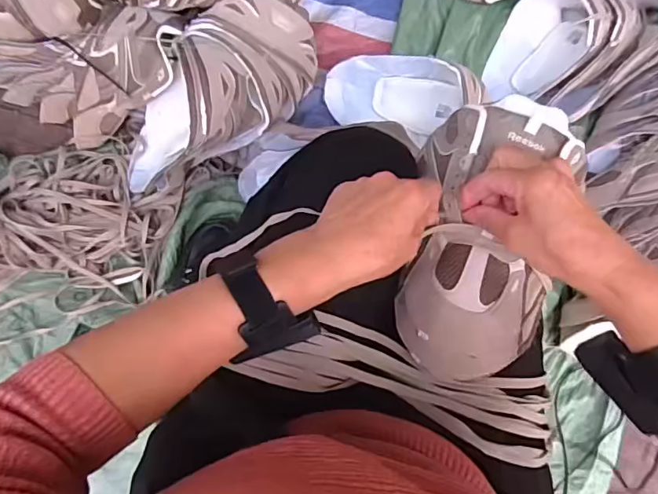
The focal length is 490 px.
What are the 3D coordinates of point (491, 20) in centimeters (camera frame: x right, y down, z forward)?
(26.3, -36.7, 78.4)

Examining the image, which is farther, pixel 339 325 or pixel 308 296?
pixel 339 325

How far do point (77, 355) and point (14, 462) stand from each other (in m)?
0.062

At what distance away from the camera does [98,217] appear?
0.728m

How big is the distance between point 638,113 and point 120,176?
0.778 meters

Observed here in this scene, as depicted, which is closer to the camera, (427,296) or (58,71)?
(427,296)

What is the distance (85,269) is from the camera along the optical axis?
0.750m

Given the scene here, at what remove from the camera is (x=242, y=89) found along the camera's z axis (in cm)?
62.3

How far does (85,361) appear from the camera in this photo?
0.280 meters

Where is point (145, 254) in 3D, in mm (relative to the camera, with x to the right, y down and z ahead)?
(-285, 10, 760)

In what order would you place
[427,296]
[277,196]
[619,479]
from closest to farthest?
[427,296] → [277,196] → [619,479]

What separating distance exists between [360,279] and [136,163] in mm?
541

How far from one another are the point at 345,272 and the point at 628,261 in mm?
185

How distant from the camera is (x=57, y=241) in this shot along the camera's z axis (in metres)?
0.717

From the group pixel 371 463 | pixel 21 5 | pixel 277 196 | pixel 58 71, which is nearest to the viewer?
pixel 371 463

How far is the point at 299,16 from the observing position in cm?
65.0

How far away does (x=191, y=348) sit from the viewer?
29.5 centimetres

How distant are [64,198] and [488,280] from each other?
607 millimetres

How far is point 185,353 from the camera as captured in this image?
0.295 m

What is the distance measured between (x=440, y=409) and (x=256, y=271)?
0.206 metres

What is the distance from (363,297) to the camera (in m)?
0.431

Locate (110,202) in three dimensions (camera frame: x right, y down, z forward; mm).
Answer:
(-337, -70, 749)

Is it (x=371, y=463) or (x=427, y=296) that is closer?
(x=371, y=463)
